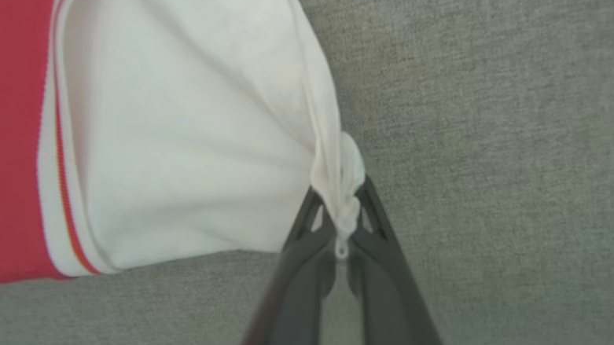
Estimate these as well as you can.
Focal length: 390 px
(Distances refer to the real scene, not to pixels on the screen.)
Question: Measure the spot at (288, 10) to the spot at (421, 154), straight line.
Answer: 6 cm

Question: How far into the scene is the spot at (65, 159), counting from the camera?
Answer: 13 cm

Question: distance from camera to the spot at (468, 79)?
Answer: 11 cm

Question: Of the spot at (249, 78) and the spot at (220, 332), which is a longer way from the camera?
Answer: The spot at (220, 332)

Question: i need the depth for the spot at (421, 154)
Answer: 13 cm

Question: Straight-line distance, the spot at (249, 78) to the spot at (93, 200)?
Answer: 7 cm

